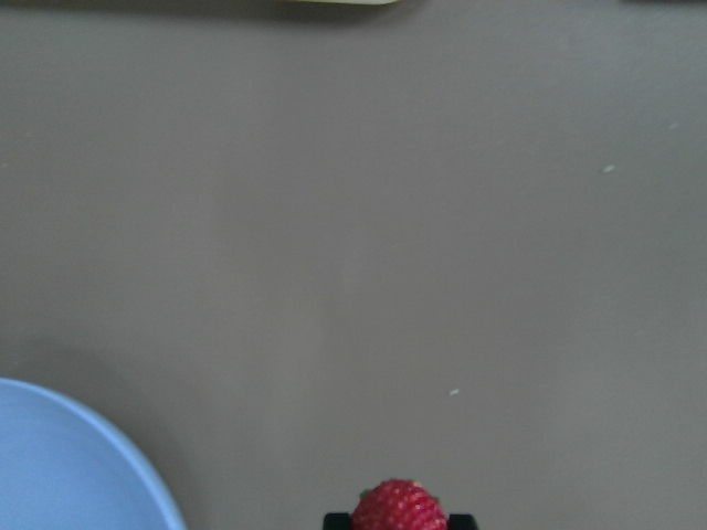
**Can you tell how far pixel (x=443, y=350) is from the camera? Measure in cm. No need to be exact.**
Depth: 24 centimeters.

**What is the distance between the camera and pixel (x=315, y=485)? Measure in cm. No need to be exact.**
26 centimeters, roughly.

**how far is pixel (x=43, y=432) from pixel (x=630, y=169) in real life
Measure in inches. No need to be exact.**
approx 13 inches

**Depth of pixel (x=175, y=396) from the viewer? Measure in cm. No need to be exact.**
27 centimeters.

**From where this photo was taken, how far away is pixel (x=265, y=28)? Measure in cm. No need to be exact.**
The depth is 26 centimeters.

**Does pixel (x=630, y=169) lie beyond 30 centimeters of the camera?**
Nope

